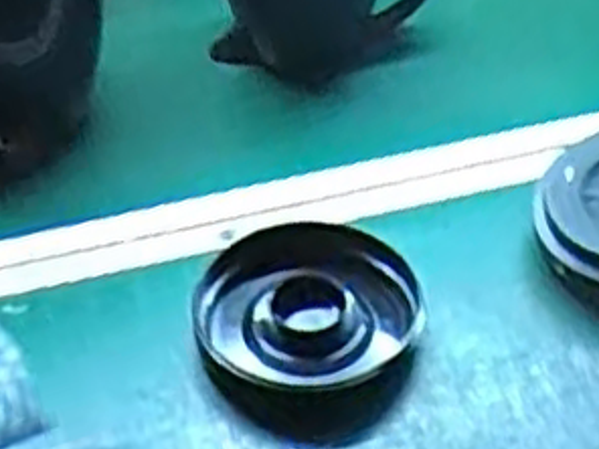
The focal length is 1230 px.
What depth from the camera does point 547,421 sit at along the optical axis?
25.10 inches

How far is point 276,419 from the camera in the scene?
642mm

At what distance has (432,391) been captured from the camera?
648 millimetres

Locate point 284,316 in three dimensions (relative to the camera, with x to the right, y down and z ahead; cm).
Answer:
(-0.8, 5.1, 68.0)

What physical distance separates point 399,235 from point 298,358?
108 mm

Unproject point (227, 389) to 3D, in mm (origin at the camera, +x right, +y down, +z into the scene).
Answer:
(-38, 87, 651)

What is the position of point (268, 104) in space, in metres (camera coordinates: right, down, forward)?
(-0.022, -0.086, 0.881)

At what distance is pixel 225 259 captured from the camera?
2.281ft

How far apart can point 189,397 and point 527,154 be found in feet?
0.897

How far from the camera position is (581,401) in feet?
2.120

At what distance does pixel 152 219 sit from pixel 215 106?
0.503 ft

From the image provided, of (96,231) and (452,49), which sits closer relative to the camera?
(96,231)

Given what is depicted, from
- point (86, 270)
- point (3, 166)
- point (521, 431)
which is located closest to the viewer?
point (521, 431)

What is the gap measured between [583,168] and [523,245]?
0.058m

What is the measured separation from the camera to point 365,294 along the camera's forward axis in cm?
68.1

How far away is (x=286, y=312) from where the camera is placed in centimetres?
68.1

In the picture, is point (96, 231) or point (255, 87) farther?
point (255, 87)

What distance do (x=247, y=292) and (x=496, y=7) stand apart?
369 mm

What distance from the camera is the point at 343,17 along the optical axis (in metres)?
0.867

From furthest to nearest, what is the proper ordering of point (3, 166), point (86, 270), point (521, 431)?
point (3, 166)
point (86, 270)
point (521, 431)

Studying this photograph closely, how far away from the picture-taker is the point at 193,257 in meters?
0.709

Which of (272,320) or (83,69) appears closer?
(272,320)

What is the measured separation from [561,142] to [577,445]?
0.221m
